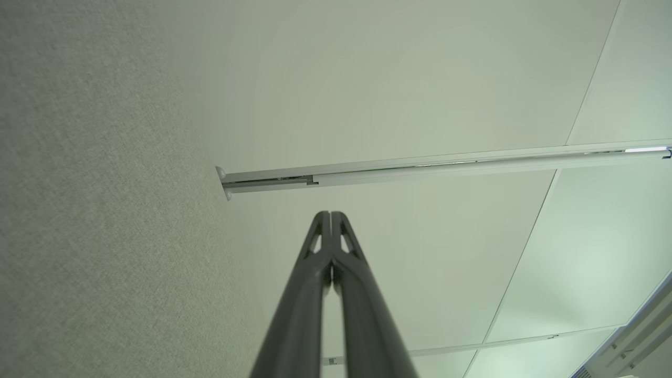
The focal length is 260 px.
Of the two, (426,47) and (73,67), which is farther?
(426,47)

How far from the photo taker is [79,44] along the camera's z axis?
0.528 feet

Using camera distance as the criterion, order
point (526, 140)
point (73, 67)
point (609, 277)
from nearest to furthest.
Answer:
point (73, 67)
point (526, 140)
point (609, 277)

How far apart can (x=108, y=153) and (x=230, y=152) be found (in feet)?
1.77

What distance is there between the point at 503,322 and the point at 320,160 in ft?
3.89

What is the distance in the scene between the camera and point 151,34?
9.97 inches

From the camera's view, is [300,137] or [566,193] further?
[566,193]

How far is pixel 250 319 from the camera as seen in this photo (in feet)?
1.43

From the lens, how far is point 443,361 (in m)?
1.32

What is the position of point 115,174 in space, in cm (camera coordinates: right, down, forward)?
(-16.5, -1.9, 18.3)

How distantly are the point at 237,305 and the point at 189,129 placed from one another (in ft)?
0.86

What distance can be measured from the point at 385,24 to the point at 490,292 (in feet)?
3.59

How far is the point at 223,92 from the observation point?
614 millimetres

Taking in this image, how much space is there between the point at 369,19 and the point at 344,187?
42.9cm

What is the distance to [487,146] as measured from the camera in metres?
0.74

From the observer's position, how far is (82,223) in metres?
0.15

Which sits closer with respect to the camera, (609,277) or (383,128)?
(383,128)

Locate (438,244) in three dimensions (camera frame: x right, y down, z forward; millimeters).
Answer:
(362, 161, 916)

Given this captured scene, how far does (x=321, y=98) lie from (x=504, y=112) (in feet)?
1.65

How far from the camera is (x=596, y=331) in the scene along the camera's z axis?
132.3cm

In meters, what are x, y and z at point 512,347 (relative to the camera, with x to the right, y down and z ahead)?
(0.935, 0.794, 1.321)

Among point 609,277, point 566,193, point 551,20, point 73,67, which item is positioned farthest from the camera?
point 609,277

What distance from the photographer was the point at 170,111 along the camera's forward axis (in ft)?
0.89
